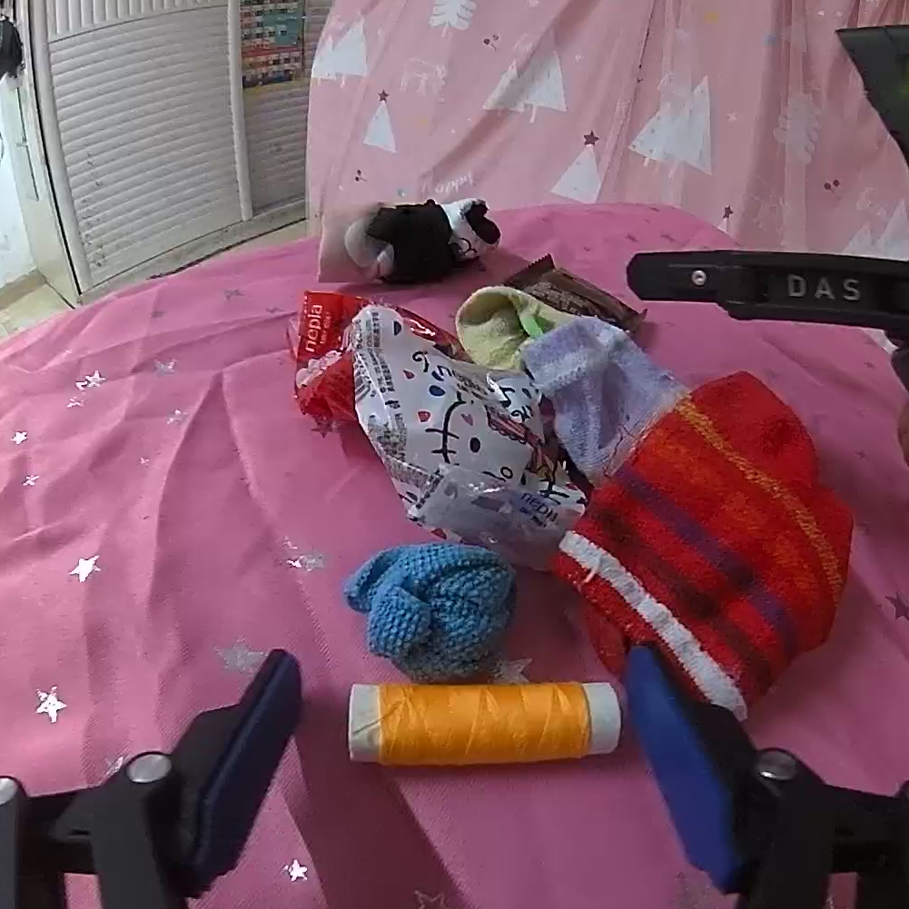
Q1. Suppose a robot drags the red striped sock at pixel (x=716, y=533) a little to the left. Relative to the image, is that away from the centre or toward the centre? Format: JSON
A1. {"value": "toward the centre"}

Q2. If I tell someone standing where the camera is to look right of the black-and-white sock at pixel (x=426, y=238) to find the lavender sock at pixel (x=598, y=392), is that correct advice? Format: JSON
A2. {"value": "yes"}

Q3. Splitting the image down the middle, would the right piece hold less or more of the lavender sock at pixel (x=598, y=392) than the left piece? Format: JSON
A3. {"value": "more"}

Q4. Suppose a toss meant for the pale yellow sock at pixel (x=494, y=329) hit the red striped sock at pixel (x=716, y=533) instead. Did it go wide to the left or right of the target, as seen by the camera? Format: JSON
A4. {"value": "right"}

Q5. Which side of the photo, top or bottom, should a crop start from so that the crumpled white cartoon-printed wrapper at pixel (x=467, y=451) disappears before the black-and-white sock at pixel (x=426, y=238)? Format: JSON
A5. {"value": "bottom"}

